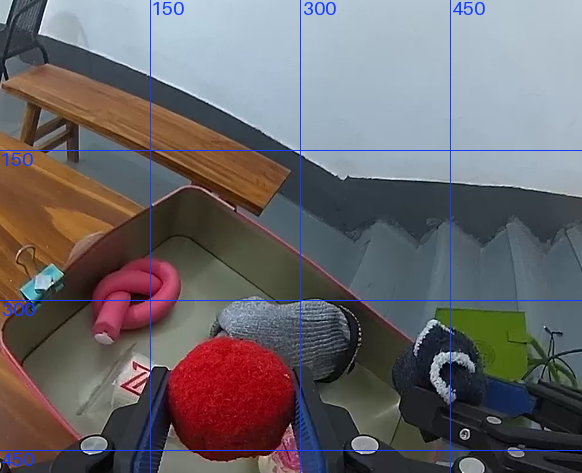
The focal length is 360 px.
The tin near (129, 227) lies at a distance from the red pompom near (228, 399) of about 15.8 cm.
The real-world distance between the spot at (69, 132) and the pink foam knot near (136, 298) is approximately 128.6 cm.
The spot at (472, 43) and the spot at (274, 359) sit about 135.6 cm from each other.
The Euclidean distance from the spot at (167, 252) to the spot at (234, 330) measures 12.7 cm.
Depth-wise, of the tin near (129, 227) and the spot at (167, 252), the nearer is the tin near (129, 227).
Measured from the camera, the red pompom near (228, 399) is 9.1 cm away.
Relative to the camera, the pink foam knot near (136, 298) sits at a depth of 22.7 cm.
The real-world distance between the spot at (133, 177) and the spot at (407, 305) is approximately 116.5 cm.
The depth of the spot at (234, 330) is 17.3 cm.
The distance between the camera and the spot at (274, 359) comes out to 10.5 cm.
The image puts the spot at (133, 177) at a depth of 139.6 cm.
